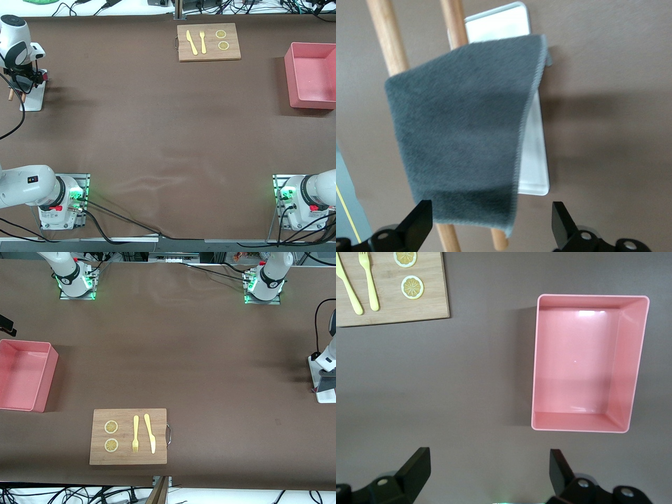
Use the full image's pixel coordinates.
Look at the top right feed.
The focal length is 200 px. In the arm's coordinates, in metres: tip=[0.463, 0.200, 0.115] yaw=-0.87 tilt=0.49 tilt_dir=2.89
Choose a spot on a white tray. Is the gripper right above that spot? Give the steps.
White tray: at (535, 158)
Where the gripper would land: (492, 205)
Gap right in the picture ≈ 0.003 m
Gap up in the picture ≈ -0.018 m (as if seen from straight overhead; perspective puts the point's pixel above the landing spot)
Picture right, in the arm's axes = (cos(yaw), sin(yaw)) = (cos(-0.87), sin(-0.87)) = (0.645, -0.764)
Picture up, in the arm's axes = (-sin(yaw), cos(yaw)) = (0.764, 0.645)
Move = gap right × picture right + gap up × picture up = 0.003 × (0.645, -0.764) + (-0.018) × (0.764, 0.645) = (-0.012, -0.014) m
New position = tip + move = (0.463, 0.200) + (-0.012, -0.014) = (0.451, 0.186) m
Length of the move = √((-0.012)² + (-0.014)²) = 0.018 m
Lined up (within 0.02 m)? 0.018 < 0.02, so yes
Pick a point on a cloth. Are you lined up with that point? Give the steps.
Cloth: at (462, 126)
Where the gripper would land: (492, 205)
Gap right in the picture ≈ -0.026 m
Gap up in the picture ≈ 0.062 m
Picture right, in the arm's axes = (cos(yaw), sin(yaw)) = (cos(-0.87), sin(-0.87)) = (0.645, -0.764)
Picture up, in the arm's axes = (-sin(yaw), cos(yaw)) = (0.764, 0.645)
Move = gap right × picture right + gap up × picture up = -0.026 × (0.645, -0.764) + 0.062 × (0.764, 0.645) = (0.031, 0.060) m
New position = tip + move = (0.463, 0.200) + (0.031, 0.060) = (0.494, 0.260) m
Length of the move = √(0.031² + 0.060²) = 0.068 m
Lined up (within 0.02 m)? 0.068 ≥ 0.02, so no
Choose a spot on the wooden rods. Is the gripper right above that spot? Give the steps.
Wooden rods: at (386, 36)
Where the gripper would land: (492, 205)
Gap right in the picture ≈ -0.076 m
Gap up in the picture ≈ 0.128 m
Picture right, in the arm's axes = (cos(yaw), sin(yaw)) = (cos(-0.87), sin(-0.87)) = (0.645, -0.764)
Picture up, in the arm's axes = (-sin(yaw), cos(yaw)) = (0.764, 0.645)
Move = gap right × picture right + gap up × picture up = -0.076 × (0.645, -0.764) + 0.128 × (0.764, 0.645) = (0.049, 0.141) m
New position = tip + move = (0.463, 0.200) + (0.049, 0.141) = (0.512, 0.341) m
Length of the move = √(0.049² + 0.141²) = 0.149 m
Lined up (within 0.02 m)? 0.149 ≥ 0.02, so no
